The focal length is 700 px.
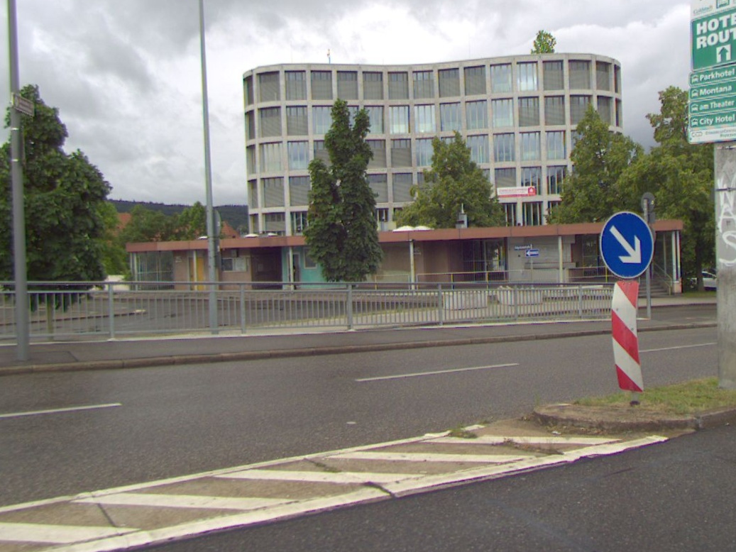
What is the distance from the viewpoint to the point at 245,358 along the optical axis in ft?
36.0

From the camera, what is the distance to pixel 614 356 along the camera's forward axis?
21.2 ft

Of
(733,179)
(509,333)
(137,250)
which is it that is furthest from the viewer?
(137,250)

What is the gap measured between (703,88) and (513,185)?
68.4 metres

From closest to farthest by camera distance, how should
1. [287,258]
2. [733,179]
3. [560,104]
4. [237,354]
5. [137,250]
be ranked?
[733,179] < [237,354] < [287,258] < [137,250] < [560,104]

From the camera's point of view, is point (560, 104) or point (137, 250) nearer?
point (137, 250)

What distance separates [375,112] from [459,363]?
2684 inches

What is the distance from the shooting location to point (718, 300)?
24.2ft

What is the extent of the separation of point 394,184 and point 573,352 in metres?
65.2

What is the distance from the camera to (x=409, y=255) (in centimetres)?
3530

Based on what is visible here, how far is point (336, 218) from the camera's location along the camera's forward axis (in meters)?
16.8

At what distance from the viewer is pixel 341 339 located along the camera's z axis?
12802 millimetres

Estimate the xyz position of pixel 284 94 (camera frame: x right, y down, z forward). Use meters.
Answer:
(-8.78, -18.60, 73.90)

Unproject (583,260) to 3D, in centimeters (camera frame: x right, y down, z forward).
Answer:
(1475, -109, 4729)

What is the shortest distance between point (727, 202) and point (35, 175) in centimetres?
1112

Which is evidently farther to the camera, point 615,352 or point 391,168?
point 391,168

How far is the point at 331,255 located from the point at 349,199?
1297 mm

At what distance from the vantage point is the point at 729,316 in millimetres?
7245

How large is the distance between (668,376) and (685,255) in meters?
34.8

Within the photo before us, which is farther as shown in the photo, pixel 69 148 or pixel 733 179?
pixel 69 148

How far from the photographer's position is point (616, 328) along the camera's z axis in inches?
252

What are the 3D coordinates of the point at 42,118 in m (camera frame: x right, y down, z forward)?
(-5.86, -2.74, 12.64)

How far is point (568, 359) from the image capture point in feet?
34.4
